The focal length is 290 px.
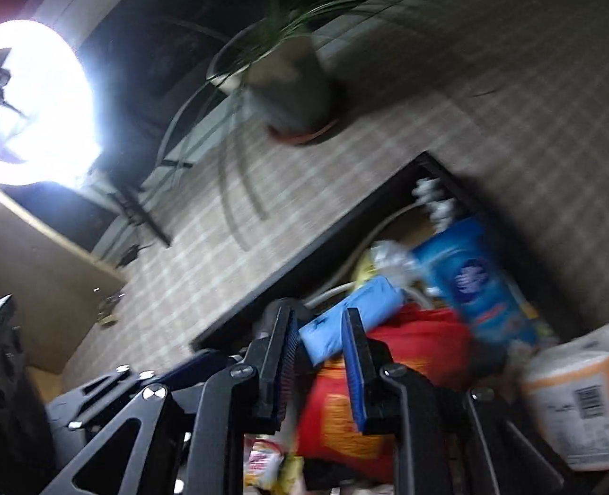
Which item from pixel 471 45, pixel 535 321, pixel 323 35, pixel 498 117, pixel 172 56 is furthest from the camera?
pixel 323 35

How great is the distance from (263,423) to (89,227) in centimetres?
69.9

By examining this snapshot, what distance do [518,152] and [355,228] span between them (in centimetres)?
20.9

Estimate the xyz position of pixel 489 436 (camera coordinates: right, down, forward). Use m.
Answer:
(0.042, 0.044, 0.047)

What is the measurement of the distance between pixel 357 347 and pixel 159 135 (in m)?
0.58

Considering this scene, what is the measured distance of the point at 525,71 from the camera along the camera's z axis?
0.26 metres

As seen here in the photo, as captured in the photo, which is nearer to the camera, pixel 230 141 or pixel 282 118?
pixel 282 118

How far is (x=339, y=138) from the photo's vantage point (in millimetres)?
367

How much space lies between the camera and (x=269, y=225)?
37.2 centimetres

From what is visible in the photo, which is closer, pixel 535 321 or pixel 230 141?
pixel 535 321

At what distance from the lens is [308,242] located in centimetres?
33.7

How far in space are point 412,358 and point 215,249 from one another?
0.33 meters

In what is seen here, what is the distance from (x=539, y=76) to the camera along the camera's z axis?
249 millimetres

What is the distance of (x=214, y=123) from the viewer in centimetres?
51.4

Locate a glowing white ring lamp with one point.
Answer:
(23,104)

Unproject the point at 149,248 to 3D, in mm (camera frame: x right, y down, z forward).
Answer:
(-295, 3, 498)

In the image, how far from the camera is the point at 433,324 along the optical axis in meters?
0.16

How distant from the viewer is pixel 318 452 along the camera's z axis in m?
0.16
